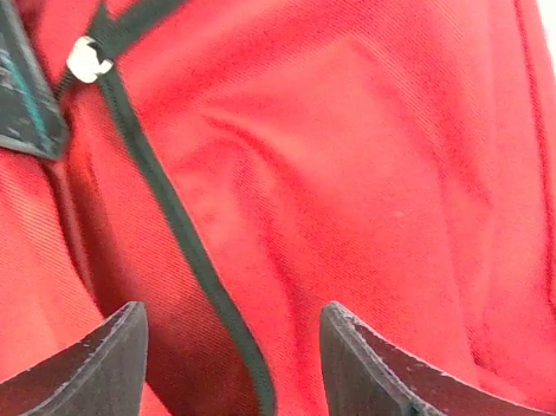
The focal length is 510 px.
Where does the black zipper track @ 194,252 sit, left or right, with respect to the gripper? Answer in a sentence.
Measured against the claw, the black zipper track @ 194,252 lies left.

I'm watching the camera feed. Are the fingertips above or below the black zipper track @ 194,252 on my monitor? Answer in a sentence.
The fingertips appear below the black zipper track @ 194,252 in the camera image.

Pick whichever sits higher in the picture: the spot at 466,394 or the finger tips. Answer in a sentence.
In the picture, the finger tips appear higher than the spot at 466,394.

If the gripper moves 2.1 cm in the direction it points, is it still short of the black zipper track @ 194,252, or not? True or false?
True

